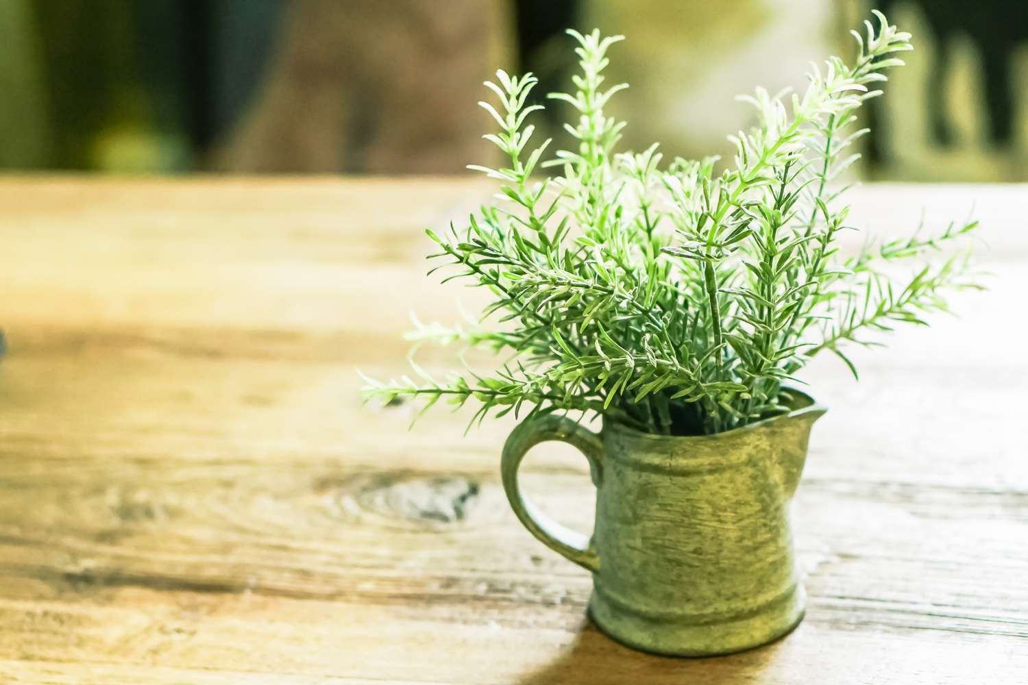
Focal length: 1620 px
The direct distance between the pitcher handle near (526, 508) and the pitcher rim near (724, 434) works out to 3.3 inches.
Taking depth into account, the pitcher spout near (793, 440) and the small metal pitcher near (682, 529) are 2.0 inches apart.
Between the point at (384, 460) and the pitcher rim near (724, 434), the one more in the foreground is the pitcher rim near (724, 434).
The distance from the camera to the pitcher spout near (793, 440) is 22.6 inches.
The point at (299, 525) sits 27.7 inches from the camera.
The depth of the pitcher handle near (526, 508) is 23.6 inches.
